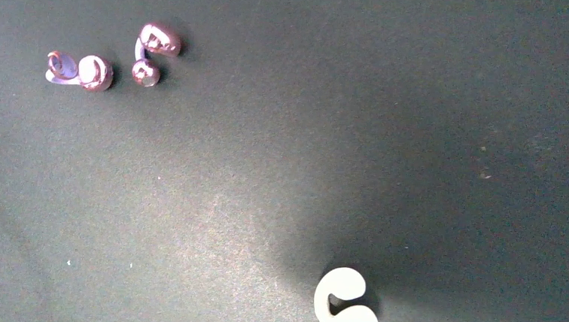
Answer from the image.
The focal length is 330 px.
The camera is separated from the surface at [433, 93] by 123 mm.
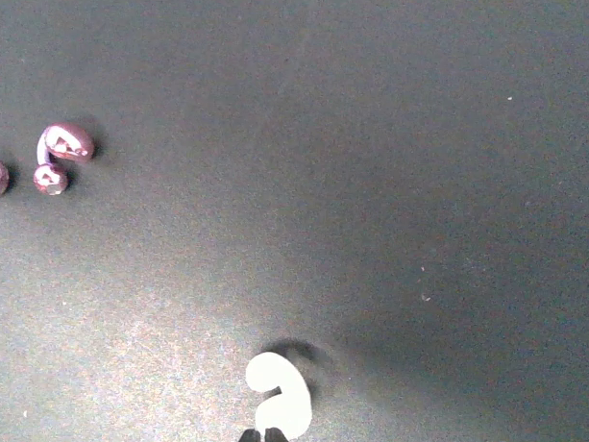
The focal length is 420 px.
The camera is separated from the surface at [123, 194] by 158 mm.
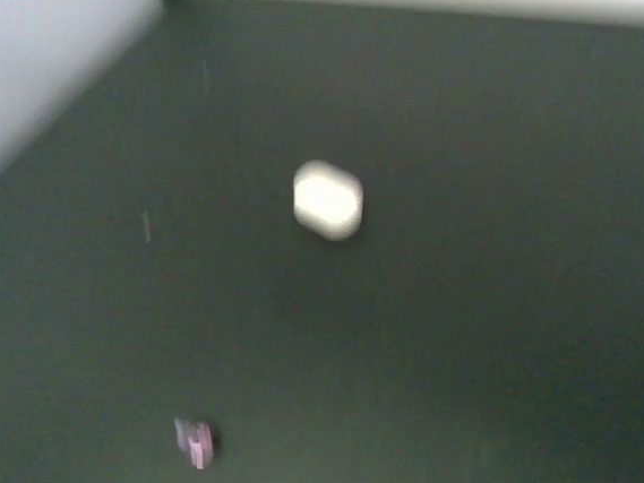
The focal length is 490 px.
The camera is separated from the surface at [344, 341] by 361 mm.
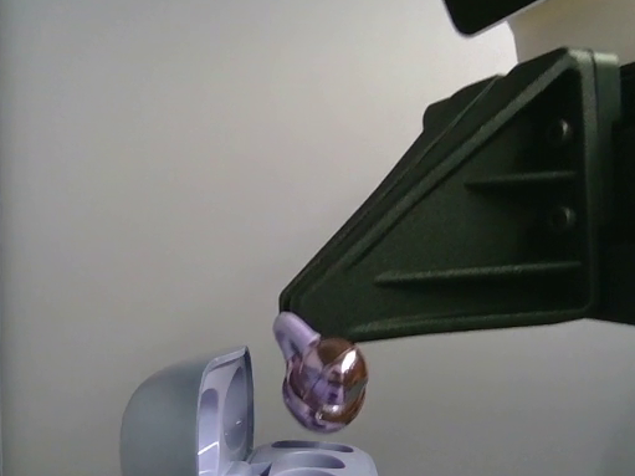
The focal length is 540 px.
The camera is separated from the surface at [265, 81] by 652 mm.
